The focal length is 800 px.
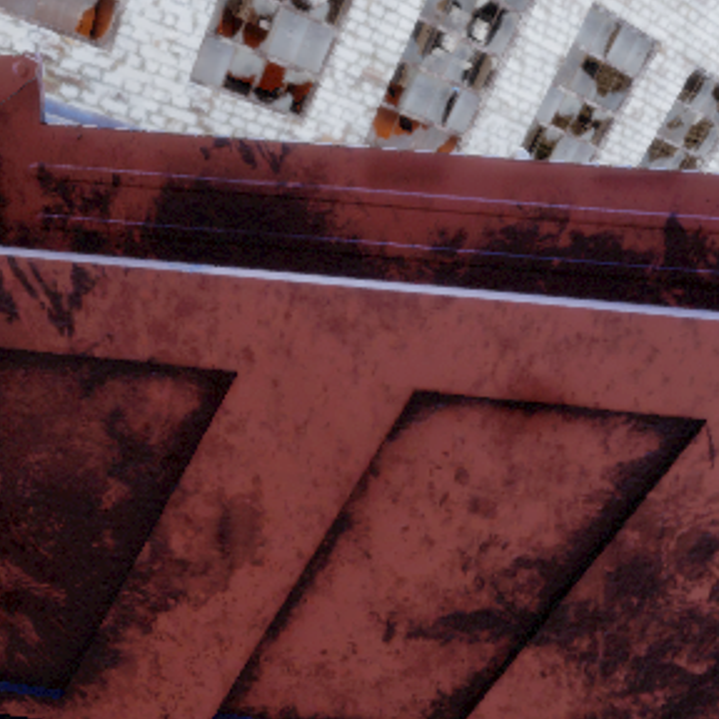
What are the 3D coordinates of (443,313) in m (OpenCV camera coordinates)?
(0.19, -0.11, 1.89)

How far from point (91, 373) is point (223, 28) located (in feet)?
98.7

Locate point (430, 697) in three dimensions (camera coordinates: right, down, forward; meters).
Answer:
(0.20, 0.96, 2.33)

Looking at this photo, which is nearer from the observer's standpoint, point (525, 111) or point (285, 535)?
point (285, 535)

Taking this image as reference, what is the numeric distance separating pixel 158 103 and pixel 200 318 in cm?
1533

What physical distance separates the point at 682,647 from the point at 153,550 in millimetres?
1431

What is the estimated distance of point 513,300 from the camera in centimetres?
187

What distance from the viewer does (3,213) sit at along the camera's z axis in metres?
5.02

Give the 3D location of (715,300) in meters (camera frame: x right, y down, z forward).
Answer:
(2.12, -0.36, 4.87)

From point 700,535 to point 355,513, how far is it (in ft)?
2.83

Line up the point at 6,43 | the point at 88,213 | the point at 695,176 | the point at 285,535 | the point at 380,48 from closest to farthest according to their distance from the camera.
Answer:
the point at 285,535
the point at 695,176
the point at 88,213
the point at 6,43
the point at 380,48

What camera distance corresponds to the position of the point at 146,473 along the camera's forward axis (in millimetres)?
2146

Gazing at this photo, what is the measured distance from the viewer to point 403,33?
17.6m

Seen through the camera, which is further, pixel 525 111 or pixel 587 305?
pixel 525 111

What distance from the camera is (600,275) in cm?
487

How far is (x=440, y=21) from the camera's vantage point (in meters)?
37.3

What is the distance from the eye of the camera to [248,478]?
82.2 inches

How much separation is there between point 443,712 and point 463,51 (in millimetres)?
49988

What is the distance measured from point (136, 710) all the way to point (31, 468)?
82 centimetres

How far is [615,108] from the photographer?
22092 mm

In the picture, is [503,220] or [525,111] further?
[525,111]

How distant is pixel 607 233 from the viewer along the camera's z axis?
4.78 meters

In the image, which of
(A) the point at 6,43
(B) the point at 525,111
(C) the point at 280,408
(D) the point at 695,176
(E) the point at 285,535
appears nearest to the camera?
(C) the point at 280,408
